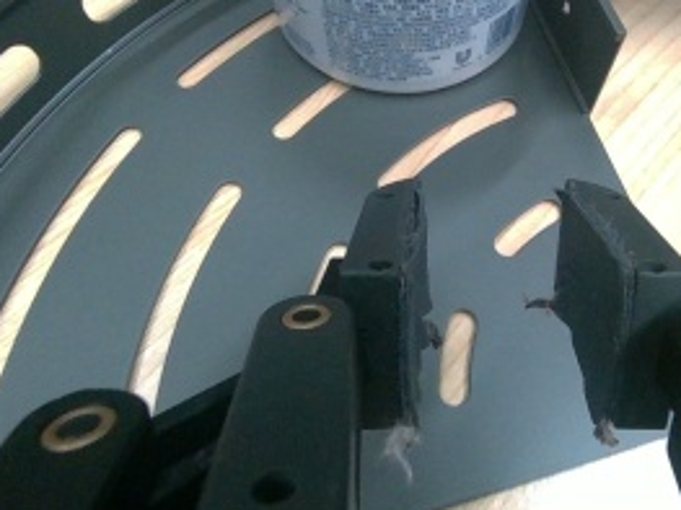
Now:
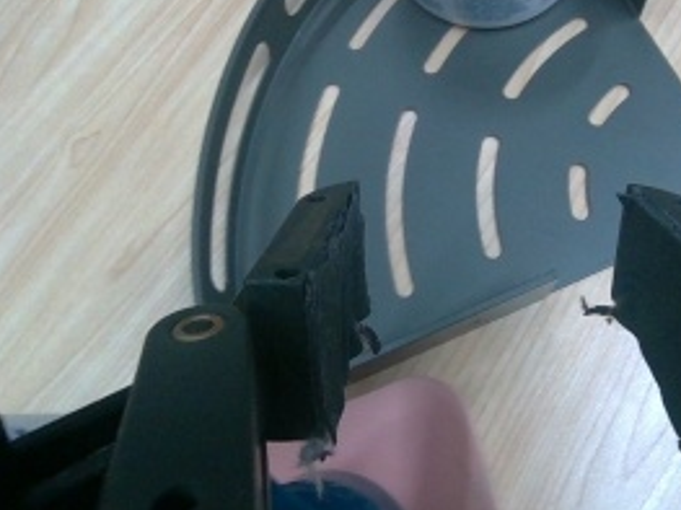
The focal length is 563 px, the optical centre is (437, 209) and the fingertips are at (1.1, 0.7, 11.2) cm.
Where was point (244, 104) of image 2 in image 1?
out of view
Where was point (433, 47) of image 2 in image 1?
[295, 105]
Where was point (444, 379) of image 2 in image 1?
out of view
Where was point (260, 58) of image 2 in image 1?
[18, 66]
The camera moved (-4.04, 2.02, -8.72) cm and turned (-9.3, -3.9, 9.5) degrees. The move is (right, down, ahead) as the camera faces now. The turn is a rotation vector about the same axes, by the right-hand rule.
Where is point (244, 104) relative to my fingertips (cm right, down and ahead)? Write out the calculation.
In image 1: out of view, so can't triangulate
Depth ≈ 26.2 cm
Right of the camera = (x - centre x) · depth / focal length = (244 - 437) · 26.2 / 563 = -9.0 cm
Down from the camera = (y - centre y) · depth / focal length = (104 - 209) · 26.2 / 563 = -4.9 cm
Offset = (right, down, depth) - fingertips = (-9.0, -4.9, 26.2) - (1.1, 0.7, 11.2) = (-10.1, -5.6, 15.0) cm
If I closed now, would that point be between the fingertips? no
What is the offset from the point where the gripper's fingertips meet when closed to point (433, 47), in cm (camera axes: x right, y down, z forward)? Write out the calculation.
In image 1: (295, 105)
Lens distortion: small
Without the rotation = (295, 105) rotated by (9.3, 3.9, -9.5) degrees = (307, 32)
Shift in x = 307 - 433 = -126 px
Pixels from centre = 307 - 437 = -130 px
Depth = (focal length · move right - pixels from centre · move ahead) / shift = (563 · (-4.04) - (-130) · (-8.72)) / (-126) = (-2274.52 - 1133.6) / (-126) = -3408.12 / (-126) = 27.0 cm
Right of the camera = (x - centre x) · depth / focal length = (433 - 437) · 27.0 / 563 = -0.2 cm
Down from the camera = (y - centre y) · depth / focal length = (47 - 209) · 27.0 / 563 = -7.8 cm
Offset = (right, down, depth) - fingertips = (-0.2, -7.8, 27.0) - (1.1, 0.7, 11.2) = (-1.3, -8.5, 15.8) cm
If I closed now, would that point be between the fingertips? no
